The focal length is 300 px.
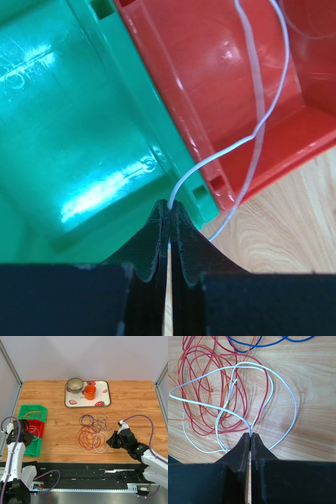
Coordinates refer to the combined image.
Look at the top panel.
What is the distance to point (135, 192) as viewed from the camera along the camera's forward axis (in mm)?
224

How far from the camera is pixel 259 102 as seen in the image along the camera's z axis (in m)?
0.222

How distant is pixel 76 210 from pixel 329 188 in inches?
8.70

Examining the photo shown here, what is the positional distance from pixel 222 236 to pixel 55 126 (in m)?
0.160

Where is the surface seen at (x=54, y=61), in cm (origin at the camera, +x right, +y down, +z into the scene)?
(-6.8, -6.4, 18.2)

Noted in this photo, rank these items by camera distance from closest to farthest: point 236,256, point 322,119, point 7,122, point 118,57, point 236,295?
point 236,295 → point 118,57 → point 7,122 → point 322,119 → point 236,256

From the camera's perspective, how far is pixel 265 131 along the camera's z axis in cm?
22.4

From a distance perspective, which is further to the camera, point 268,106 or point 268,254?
point 268,254

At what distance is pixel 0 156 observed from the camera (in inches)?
7.54

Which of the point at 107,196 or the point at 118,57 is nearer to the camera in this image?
the point at 118,57

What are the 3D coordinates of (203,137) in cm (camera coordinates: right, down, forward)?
(1.6, -1.4, 13.7)

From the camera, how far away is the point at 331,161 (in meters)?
0.264

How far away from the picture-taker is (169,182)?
22.1 centimetres

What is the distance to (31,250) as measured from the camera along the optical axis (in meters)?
0.198

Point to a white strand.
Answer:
(219,151)

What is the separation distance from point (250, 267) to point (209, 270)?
0.226 m

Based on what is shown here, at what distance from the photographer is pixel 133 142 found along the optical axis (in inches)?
8.32

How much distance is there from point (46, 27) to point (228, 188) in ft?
0.451
